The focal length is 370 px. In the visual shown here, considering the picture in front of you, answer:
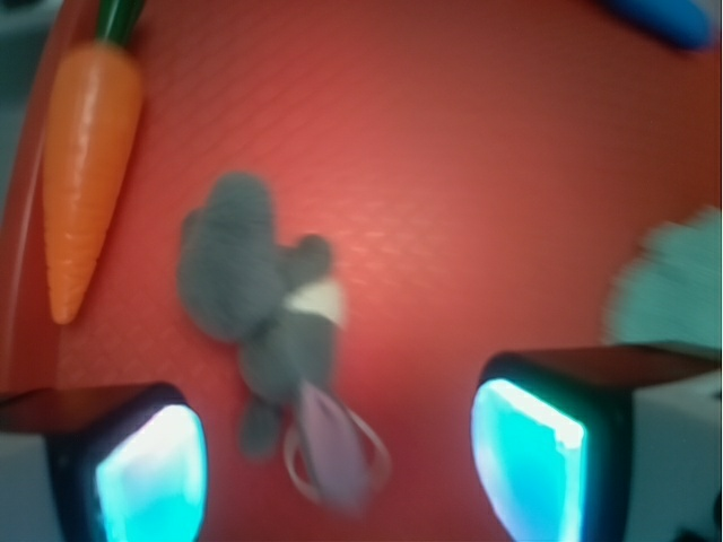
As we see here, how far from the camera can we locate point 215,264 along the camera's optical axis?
96 millimetres

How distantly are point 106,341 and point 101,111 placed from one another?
7.9 centimetres

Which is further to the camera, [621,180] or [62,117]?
[621,180]

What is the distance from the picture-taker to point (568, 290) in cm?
15.0

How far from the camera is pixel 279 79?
15.0cm

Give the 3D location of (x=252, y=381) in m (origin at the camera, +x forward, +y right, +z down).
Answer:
(0.107, -0.026, 0.030)

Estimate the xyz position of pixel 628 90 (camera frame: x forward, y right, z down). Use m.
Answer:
(0.174, 0.145, -0.094)

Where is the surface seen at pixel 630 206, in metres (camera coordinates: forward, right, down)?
(0.162, 0.131, -0.032)

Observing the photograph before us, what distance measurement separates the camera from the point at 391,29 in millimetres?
161

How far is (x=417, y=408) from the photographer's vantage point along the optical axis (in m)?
0.14

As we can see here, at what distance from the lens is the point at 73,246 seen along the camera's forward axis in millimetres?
118

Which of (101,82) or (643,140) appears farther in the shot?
(643,140)

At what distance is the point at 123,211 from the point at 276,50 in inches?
3.54

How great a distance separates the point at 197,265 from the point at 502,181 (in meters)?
0.13

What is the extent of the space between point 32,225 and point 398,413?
14.5cm

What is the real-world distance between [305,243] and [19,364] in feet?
0.34

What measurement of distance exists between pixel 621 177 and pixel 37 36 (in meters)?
0.27

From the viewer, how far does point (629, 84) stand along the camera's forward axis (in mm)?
175

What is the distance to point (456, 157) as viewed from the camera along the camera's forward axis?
15.5 cm

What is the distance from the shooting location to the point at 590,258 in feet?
0.51
